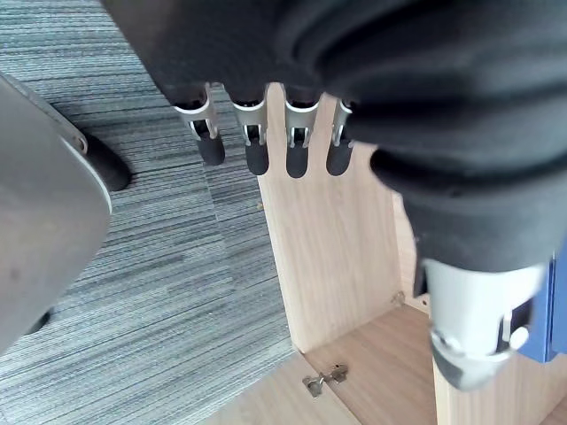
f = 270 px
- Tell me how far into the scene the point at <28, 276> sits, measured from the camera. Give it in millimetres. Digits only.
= 156
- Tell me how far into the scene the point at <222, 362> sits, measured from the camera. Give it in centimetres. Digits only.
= 66.7
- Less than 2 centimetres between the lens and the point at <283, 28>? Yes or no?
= no
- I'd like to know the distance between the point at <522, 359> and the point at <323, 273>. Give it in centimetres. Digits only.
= 39.8
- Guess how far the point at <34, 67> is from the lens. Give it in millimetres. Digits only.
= 453
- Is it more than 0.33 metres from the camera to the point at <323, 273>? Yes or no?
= yes
